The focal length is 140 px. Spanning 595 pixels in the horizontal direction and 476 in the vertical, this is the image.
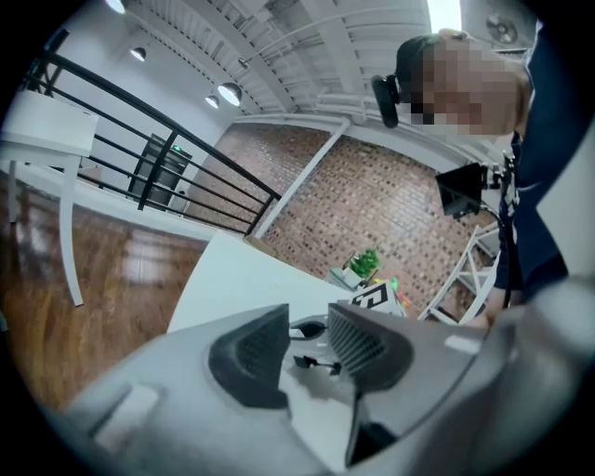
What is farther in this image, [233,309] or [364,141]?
[364,141]

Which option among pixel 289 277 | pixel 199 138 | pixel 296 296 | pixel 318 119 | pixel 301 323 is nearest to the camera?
pixel 301 323

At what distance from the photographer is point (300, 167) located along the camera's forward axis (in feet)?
6.707

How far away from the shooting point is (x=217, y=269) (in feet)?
0.839

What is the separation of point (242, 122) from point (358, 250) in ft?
17.619

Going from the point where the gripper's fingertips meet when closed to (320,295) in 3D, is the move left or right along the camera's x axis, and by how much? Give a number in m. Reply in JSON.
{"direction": "right", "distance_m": 0.053}

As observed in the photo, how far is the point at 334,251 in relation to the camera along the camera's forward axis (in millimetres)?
1534

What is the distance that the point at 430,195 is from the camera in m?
1.161

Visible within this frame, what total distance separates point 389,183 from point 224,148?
4.835 m

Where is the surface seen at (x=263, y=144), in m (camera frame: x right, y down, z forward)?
(-0.866, -1.985, 2.717)

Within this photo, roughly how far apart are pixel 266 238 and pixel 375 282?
1524mm

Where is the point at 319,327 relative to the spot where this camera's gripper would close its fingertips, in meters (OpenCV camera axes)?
(0.017, 0.088, 0.079)

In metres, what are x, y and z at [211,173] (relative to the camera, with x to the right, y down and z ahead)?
(-0.916, -0.615, 1.195)

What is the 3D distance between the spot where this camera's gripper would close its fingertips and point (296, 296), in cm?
28.6

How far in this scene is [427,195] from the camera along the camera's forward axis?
1.180 metres

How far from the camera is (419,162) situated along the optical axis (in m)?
1.262

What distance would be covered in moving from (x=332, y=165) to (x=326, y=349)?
6.604 feet

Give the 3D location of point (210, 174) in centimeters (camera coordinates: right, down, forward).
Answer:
(-92.2, -60.4, 118.9)

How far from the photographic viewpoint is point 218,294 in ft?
0.683

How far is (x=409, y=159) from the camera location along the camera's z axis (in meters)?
1.327

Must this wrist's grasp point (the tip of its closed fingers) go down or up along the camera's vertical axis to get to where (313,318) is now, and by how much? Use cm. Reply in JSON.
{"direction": "down", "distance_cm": 7.8}

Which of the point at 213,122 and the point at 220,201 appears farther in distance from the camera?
the point at 213,122

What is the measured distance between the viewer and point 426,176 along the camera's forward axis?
1209 mm

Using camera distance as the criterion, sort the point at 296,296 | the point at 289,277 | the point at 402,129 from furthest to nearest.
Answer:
the point at 402,129 > the point at 289,277 > the point at 296,296

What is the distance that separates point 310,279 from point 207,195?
4.136 meters

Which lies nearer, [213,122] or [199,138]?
[199,138]

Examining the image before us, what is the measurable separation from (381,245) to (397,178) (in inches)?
31.61
